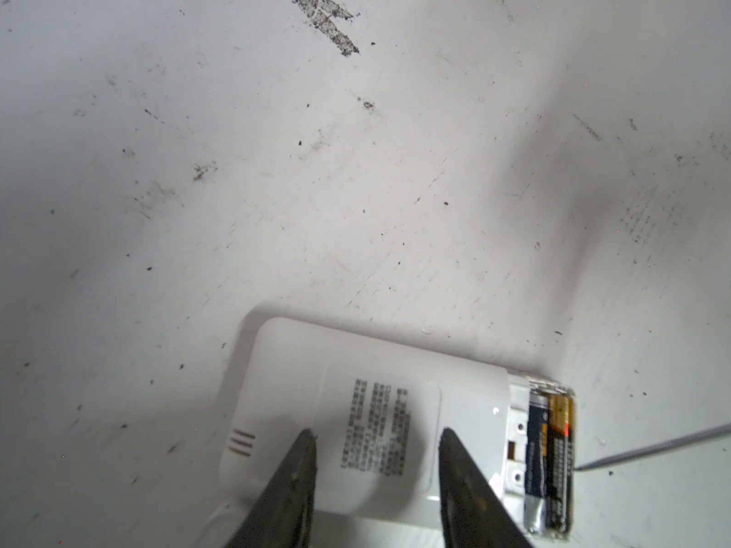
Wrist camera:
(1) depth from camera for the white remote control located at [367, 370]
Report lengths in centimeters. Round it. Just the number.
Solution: 11
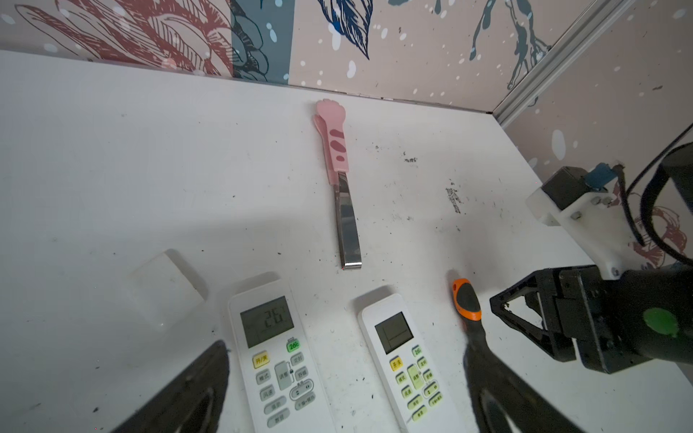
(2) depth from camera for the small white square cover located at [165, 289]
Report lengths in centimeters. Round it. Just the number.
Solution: 20
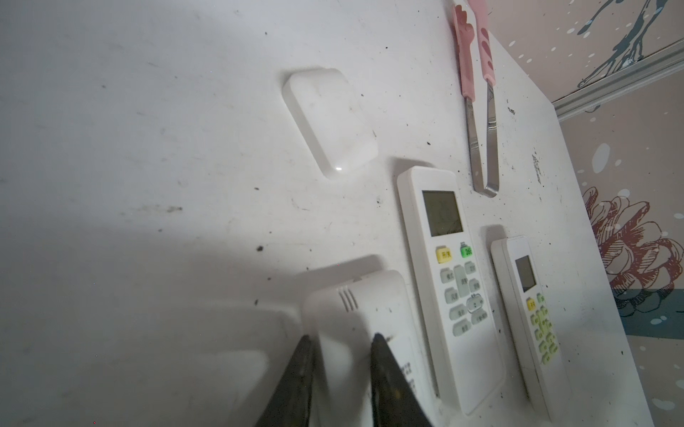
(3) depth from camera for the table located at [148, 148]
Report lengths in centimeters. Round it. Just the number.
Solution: 8
